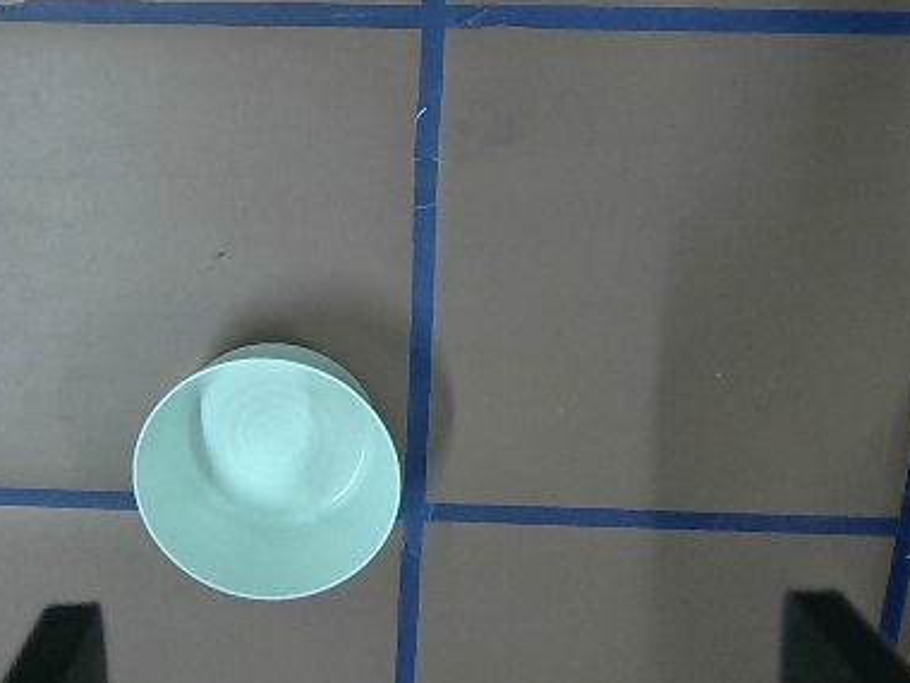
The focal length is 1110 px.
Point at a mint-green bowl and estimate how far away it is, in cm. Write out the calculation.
Pixel: (267, 482)
Edge pixels: (198, 371), (334, 583)
Size in the image = √((334 − 198)² + (583 − 371)²) = 252 px
True size ≈ 11.4 cm
Distance from the camera = focal length × true size / size in the image = 1110 × 11.4 / 252 = 50.2 cm
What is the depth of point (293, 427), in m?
0.528
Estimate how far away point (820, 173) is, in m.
0.481
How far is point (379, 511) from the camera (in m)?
0.502
